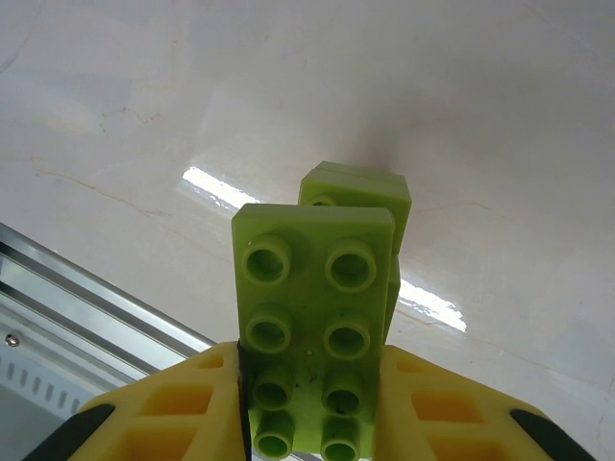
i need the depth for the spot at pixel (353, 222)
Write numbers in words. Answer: Three inches.
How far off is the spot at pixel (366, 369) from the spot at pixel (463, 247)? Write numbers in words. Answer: Five inches.
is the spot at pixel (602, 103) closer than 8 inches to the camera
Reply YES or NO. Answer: YES.
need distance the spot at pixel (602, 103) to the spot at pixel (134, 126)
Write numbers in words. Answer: Eight inches.
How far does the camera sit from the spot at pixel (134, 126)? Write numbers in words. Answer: Eight inches.
